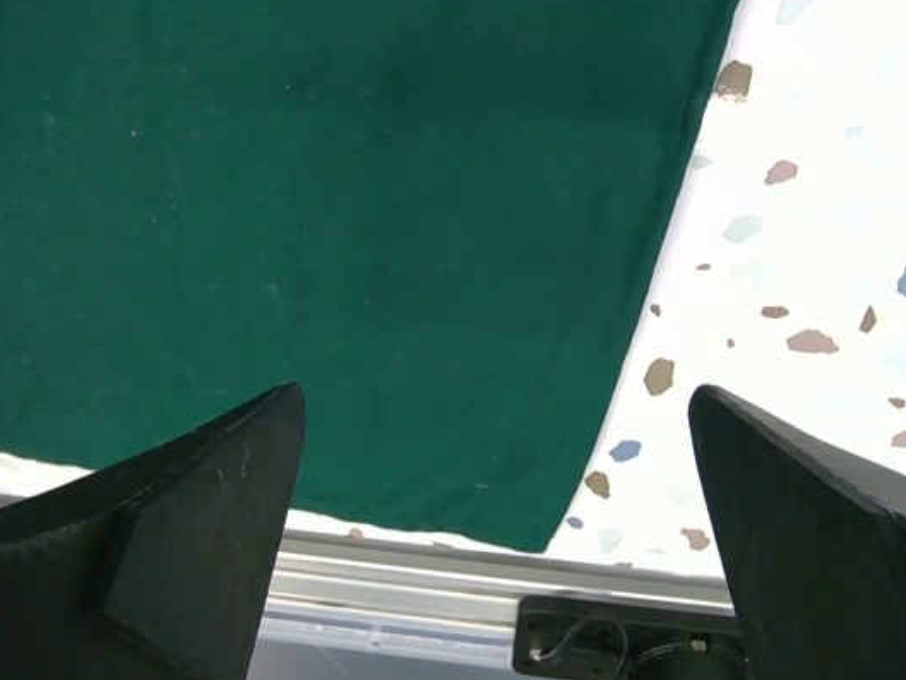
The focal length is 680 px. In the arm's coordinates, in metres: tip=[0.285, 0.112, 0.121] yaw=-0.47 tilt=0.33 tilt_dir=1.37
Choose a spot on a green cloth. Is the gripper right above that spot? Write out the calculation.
Green cloth: pixel (353, 146)
Going straight down, the gripper lands at: (526, 207)
Error right in the picture ≈ -0.059 m
Error up in the picture ≈ 0.022 m
Picture right, in the arm's axes = (cos(yaw), sin(yaw)) = (cos(-0.47), sin(-0.47)) = (0.892, -0.453)
Picture up, in the arm's axes = (-sin(yaw), cos(yaw)) = (0.453, 0.892)
Move = error right × picture right + error up × picture up = -0.059 × (0.892, -0.453) + 0.022 × (0.453, 0.892) = (-0.043, 0.046) m
New position = tip + move = (0.285, 0.112) + (-0.043, 0.046) = (0.242, 0.158) m
Distance to move = √((-0.043)² + 0.046²) = 0.063 m
Lined up (within 0.02 m)? 0.063 ≥ 0.02, so no
